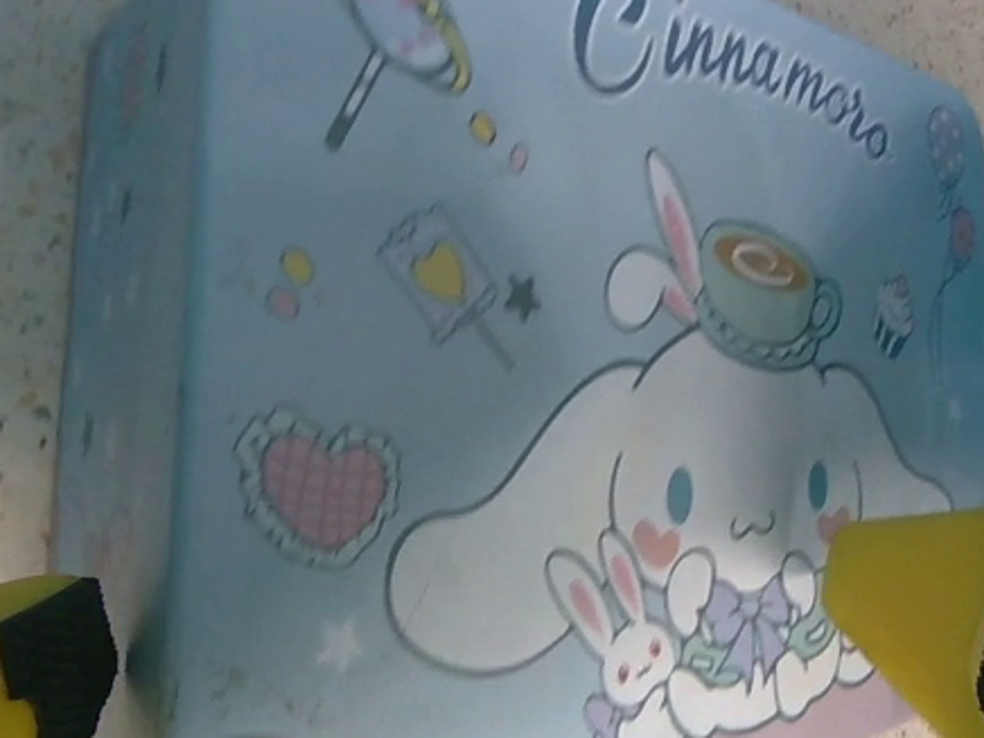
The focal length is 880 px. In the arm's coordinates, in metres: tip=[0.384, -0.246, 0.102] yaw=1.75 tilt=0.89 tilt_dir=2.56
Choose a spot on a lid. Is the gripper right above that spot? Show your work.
Lid: pixel (524, 217)
Spot straight below the gripper: (457, 603)
Gap right in the image ≈ 0.009 m
Gap up in the image ≈ 0.047 m
Image right, in the arm's axes = (cos(yaw), sin(yaw)) = (cos(1.75), sin(1.75)) = (-0.178, 0.984)
Image up, in the arm's axes = (-sin(yaw), cos(yaw)) = (-0.984, -0.178)
Move = gap right * image right + gap up * image up = 0.009 * (-0.178, 0.984) + 0.047 * (-0.984, -0.178) = (-0.048, 0.000) m
Goal = tip + move = (0.384, -0.246) + (-0.048, 0.000) = (0.336, -0.246) m
Length of the move = sqrt((-0.048)^2 + 0.000^2) = 0.048 m
Lined up (within 0.02 m)? 0.048 >= 0.02, so no
